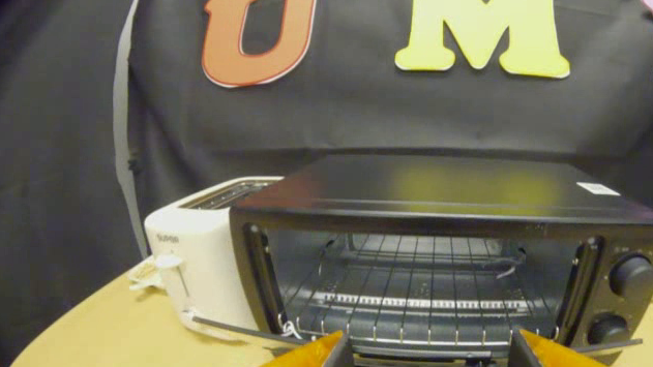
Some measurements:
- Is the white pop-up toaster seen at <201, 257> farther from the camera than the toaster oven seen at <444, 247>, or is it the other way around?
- the toaster oven
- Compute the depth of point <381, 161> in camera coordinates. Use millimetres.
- 389 mm
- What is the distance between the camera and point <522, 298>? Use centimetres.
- 28.0 cm
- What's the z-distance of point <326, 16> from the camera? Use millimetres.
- 654 mm
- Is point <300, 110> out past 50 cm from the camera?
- yes
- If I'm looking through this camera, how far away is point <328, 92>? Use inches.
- 25.8 in
